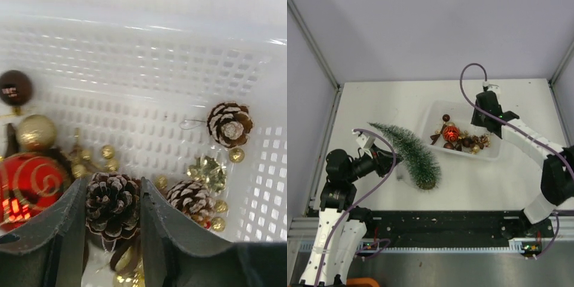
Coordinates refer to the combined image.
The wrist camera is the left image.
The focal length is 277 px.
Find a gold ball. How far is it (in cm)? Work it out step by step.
Pixel: (36, 132)
Endpoints: (16, 132), (56, 132)
Size in the image = 56 - 16 = 40 px
Real size ≈ 3.9 cm
Distance = focal length × real size / size in the image = 277 × 3.9 / 40 = 27.0 cm
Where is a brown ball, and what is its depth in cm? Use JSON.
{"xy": [14, 86], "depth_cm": 27.3}
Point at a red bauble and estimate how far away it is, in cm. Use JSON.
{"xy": [24, 188], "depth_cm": 23.0}
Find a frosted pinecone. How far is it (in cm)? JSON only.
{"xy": [113, 203], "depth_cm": 13.0}
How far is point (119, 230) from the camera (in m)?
0.13
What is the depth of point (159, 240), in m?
0.07
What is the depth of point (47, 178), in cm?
23.8
